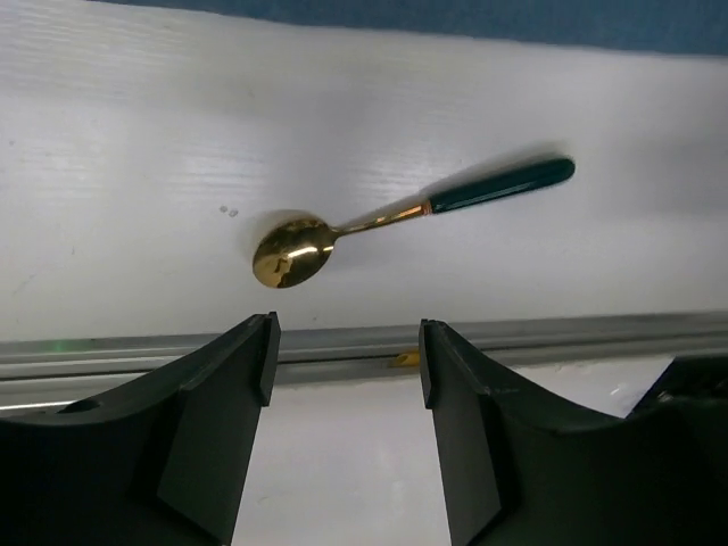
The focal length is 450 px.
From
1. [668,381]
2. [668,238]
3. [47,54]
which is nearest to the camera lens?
[47,54]

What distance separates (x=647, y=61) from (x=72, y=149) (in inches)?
11.28

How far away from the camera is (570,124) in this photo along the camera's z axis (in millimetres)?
245

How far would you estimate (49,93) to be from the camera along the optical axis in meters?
0.178

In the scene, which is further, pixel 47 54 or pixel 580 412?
pixel 47 54

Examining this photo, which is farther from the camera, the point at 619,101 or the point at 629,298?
the point at 629,298

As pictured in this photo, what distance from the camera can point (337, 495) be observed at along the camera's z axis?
40.4 cm

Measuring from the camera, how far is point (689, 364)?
0.414 m

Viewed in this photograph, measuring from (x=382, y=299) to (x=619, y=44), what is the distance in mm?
186

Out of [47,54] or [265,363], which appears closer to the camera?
[265,363]

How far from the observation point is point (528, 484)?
5.7 centimetres

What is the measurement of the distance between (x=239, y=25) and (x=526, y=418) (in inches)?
7.23

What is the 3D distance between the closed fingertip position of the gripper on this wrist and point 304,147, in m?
0.107

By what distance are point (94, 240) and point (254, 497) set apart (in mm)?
260

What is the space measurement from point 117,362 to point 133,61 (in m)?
0.173

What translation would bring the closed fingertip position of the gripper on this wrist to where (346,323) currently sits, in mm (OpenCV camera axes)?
(-6, 14, 144)

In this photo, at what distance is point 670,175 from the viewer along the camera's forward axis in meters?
0.285

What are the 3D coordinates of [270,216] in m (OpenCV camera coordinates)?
(-0.049, -0.032, 0.234)

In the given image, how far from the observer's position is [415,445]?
386 millimetres

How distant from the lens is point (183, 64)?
18.4cm

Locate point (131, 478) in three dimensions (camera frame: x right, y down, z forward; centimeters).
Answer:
(-3.4, 2.9, 6.4)

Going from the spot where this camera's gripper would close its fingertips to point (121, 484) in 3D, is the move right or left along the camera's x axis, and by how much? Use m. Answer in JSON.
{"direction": "left", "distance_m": 0.028}

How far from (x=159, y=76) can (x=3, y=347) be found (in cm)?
17.6

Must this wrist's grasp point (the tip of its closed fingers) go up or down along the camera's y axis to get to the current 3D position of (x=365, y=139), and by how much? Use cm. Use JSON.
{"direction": "up", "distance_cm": 8.5}

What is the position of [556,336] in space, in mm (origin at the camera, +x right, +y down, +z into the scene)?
(156, 48, 359)

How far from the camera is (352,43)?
0.638 ft

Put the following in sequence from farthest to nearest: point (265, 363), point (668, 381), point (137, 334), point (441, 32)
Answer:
point (668, 381) → point (137, 334) → point (441, 32) → point (265, 363)
